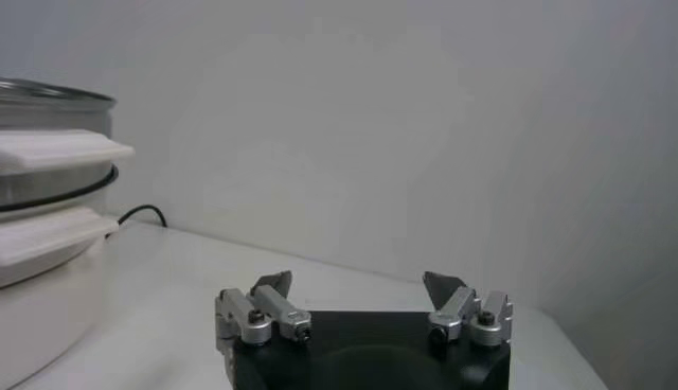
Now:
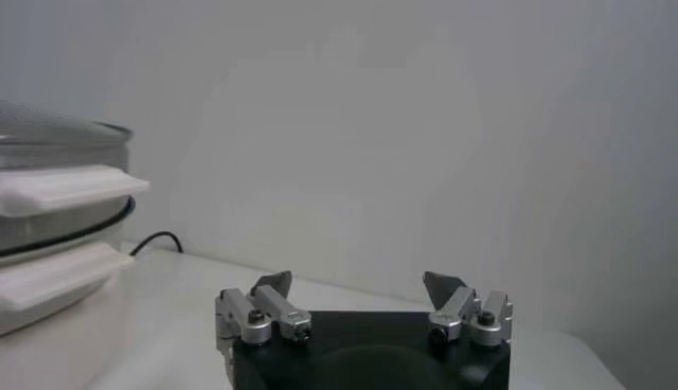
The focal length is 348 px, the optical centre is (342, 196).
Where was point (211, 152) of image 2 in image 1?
[196, 126]
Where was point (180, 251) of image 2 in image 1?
[164, 225]
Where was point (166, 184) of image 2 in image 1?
[150, 158]
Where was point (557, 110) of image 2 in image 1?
[537, 96]
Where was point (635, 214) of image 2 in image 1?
[603, 198]
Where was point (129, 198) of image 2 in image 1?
[112, 167]
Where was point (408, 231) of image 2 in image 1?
[390, 210]
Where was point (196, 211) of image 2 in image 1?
[180, 185]
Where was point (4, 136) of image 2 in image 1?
out of view
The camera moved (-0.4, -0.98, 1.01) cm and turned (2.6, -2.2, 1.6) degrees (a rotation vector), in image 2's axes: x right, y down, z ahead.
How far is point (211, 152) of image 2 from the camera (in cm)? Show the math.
In image 1: (196, 126)
Lens distortion: small
Corrected for the turn = (196, 126) rotated by (-2.6, 2.2, -1.6) degrees = (211, 147)
Disparity in y = 147 - 152 = -5 px, too small to triangulate
Depth by eye ≈ 56.3 cm
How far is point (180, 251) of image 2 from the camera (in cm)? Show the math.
In image 1: (164, 225)
Lens distortion: small
Corrected for the turn = (164, 225) rotated by (-2.6, 2.2, -1.6) degrees = (181, 245)
Disparity in y = 245 - 251 = -6 px, too small to triangulate
Depth by eye ≈ 60.1 cm
